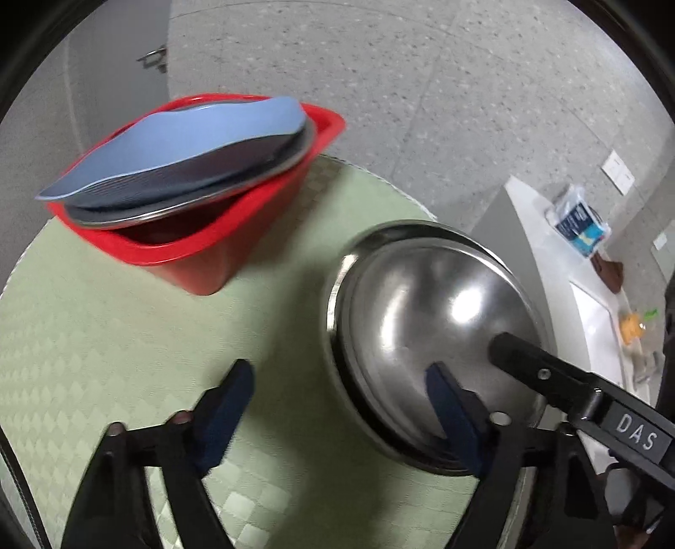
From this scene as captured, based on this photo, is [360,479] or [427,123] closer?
[360,479]

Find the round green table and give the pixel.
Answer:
(106, 317)

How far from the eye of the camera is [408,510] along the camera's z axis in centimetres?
15.0

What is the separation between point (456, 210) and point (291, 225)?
0.786 m

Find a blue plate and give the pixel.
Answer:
(182, 144)

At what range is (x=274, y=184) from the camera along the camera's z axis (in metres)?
0.158

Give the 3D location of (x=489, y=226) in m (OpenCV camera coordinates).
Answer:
(0.502, -0.221, 0.754)

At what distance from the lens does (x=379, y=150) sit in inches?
28.47

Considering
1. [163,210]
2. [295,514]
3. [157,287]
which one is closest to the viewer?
[163,210]

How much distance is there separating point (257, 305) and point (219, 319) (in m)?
0.035

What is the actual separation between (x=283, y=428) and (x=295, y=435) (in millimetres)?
11

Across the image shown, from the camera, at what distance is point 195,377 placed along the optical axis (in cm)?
17.3

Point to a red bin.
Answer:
(203, 249)

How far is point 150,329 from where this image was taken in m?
0.180

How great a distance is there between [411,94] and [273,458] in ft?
2.632

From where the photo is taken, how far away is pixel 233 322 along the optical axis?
20.4 cm

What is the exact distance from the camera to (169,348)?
0.584ft

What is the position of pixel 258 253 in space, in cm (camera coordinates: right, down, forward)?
(-7.8, -3.7, 24.3)

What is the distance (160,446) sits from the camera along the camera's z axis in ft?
0.169

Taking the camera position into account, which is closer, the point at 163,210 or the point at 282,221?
the point at 163,210
